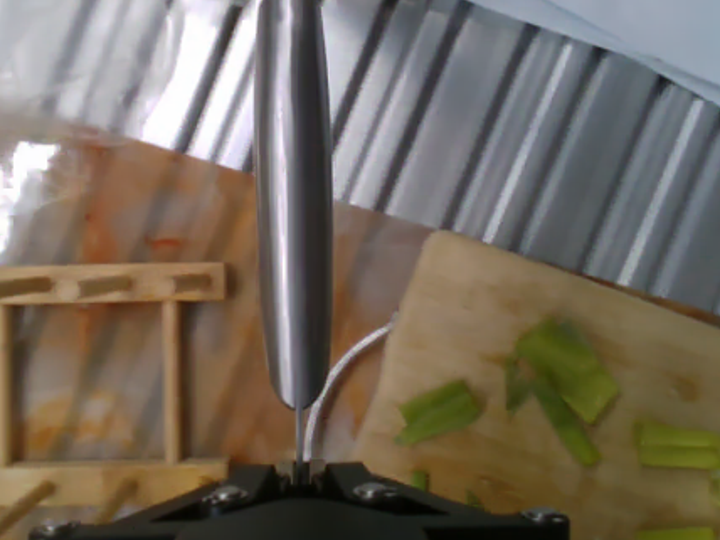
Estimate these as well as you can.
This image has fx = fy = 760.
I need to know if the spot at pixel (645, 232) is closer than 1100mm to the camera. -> Yes.
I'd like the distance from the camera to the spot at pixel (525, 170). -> 438mm.
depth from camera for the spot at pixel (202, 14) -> 428mm.
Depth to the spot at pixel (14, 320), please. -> 425mm.
